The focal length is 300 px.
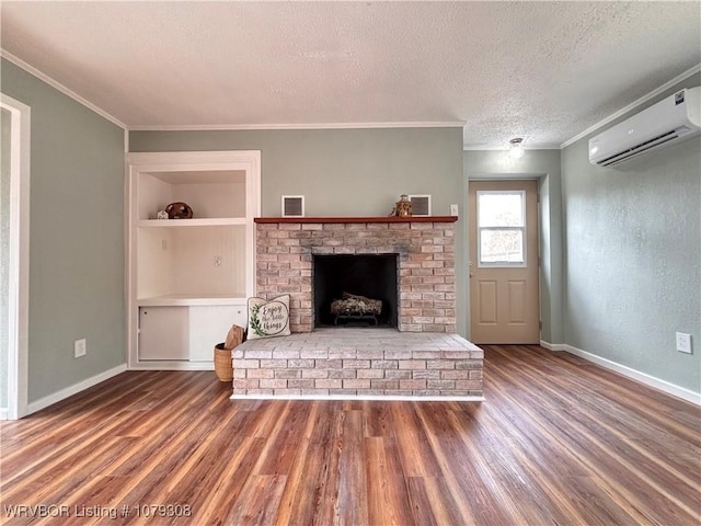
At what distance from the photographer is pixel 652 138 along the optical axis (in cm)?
214

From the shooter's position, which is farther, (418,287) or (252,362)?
(418,287)

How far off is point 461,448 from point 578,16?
2.26 metres

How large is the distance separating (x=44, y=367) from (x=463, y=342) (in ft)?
9.54

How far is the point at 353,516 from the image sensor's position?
3.63 feet

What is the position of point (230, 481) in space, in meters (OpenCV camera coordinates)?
(-0.51, 0.93, 1.29)

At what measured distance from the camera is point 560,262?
3361 mm

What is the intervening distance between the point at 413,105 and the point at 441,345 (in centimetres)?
187

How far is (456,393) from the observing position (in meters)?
2.14

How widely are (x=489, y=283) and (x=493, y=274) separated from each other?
115 millimetres

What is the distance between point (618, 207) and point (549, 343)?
62.0 inches

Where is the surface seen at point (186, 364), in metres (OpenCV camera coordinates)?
(-1.49, 0.92, 2.77)

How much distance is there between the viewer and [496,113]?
2551mm

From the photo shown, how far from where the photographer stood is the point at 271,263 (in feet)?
8.81

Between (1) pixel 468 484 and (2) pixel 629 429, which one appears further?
(2) pixel 629 429

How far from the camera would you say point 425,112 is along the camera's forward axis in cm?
252

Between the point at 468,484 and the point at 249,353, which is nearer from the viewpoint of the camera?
the point at 468,484

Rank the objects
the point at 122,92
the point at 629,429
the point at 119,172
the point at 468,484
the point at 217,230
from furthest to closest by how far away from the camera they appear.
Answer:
the point at 217,230, the point at 119,172, the point at 122,92, the point at 629,429, the point at 468,484

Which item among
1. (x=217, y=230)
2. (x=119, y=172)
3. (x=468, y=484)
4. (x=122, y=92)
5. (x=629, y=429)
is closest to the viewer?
(x=468, y=484)

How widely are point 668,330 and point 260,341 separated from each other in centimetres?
307

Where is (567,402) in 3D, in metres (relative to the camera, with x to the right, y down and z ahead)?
(1.48, 0.95, 2.06)

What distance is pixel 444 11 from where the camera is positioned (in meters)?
1.49

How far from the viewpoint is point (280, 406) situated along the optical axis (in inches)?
79.9
